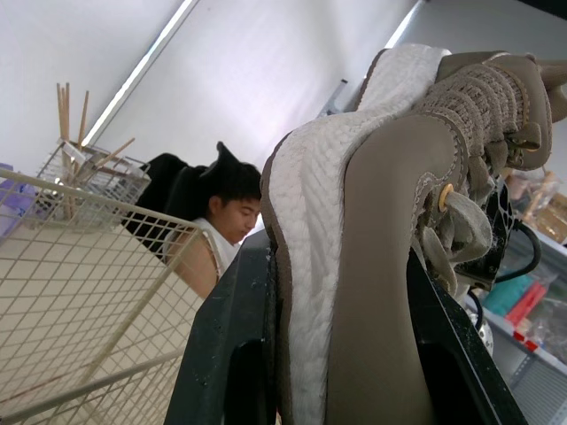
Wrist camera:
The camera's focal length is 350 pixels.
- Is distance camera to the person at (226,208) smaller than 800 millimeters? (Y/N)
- N.
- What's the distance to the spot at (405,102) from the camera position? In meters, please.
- 0.113 meters.
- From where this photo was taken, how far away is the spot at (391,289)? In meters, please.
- 0.061 meters.
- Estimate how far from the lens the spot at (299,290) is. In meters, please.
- 0.065 meters.
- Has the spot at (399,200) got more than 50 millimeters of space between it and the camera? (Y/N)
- Y.
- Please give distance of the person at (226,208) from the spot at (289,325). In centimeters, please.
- 98.6 centimeters.
